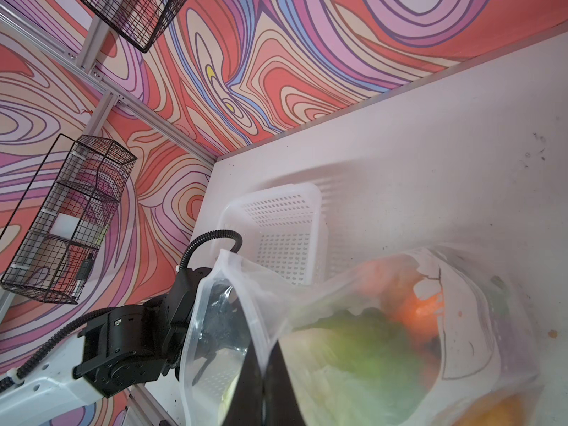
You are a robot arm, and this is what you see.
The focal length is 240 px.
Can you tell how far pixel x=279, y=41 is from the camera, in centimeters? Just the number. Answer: 49.8
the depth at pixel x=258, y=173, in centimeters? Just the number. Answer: 70.3
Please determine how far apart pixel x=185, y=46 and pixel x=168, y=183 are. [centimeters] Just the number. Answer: 41.7
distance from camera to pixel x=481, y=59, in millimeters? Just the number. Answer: 440
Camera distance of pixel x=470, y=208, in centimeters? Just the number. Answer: 35.4
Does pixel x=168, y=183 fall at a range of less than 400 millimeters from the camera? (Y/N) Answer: N
